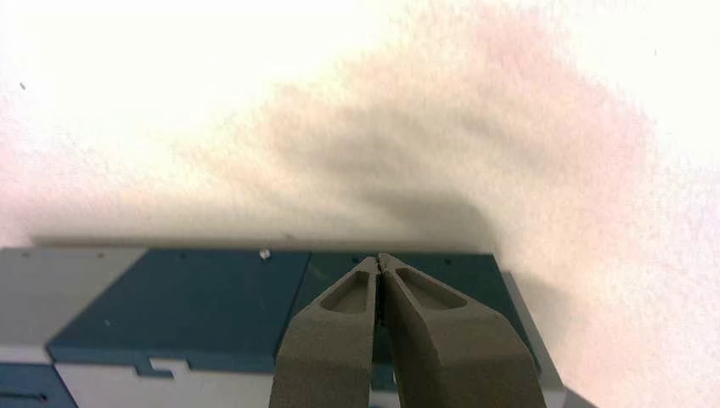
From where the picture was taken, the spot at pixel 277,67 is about 18 centimetres away.
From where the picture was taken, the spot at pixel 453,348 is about 7 centimetres away.
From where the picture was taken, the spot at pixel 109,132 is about 20 centimetres away.
